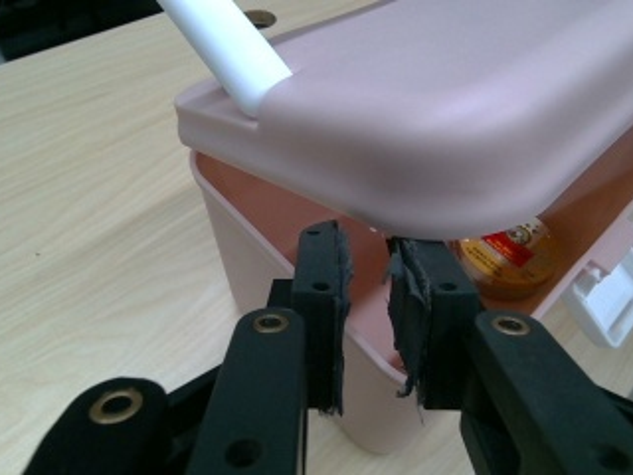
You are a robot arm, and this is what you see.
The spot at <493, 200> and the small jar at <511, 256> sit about 22.7 cm from each other.
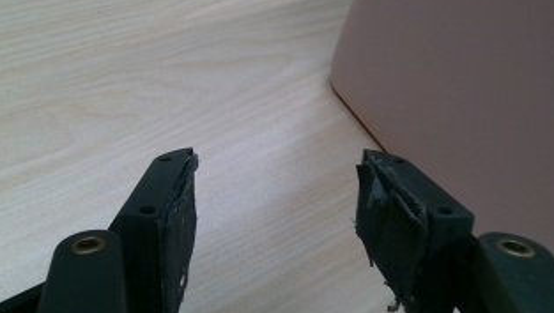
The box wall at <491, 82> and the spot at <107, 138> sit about 15.5 cm from each other.
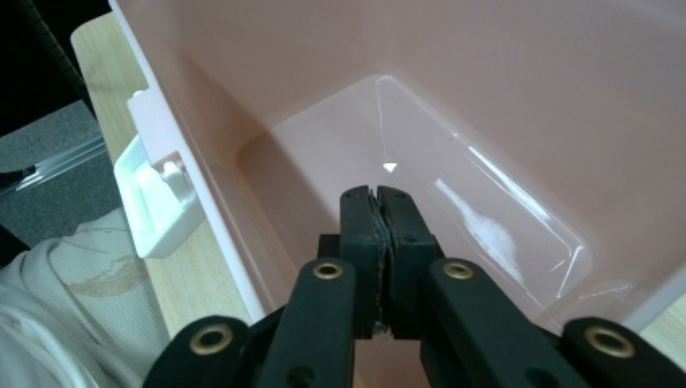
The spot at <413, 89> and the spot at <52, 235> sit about 115.5 cm from each other.
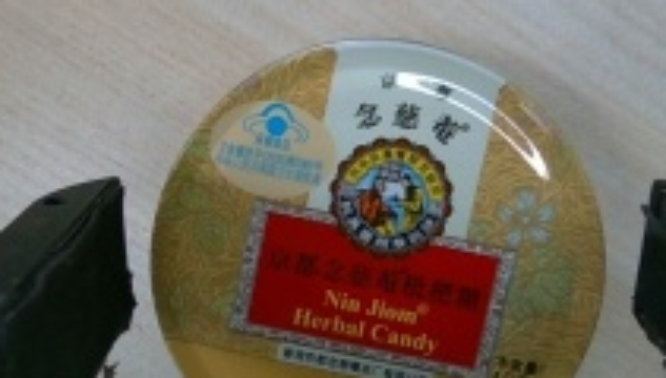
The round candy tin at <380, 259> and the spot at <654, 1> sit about 6.9 cm from each other.
